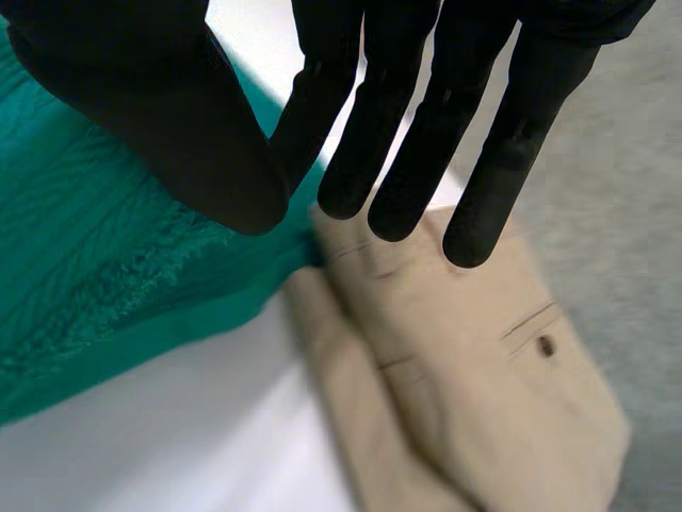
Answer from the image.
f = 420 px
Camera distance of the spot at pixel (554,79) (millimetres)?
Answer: 99 millimetres.
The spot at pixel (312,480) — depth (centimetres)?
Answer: 18.9 centimetres.
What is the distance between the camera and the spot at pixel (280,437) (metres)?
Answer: 0.188 metres.
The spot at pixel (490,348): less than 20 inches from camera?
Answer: Yes.
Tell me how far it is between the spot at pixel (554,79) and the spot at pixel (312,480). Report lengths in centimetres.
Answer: 18.1 centimetres.
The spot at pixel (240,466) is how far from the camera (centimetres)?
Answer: 17.3 centimetres.
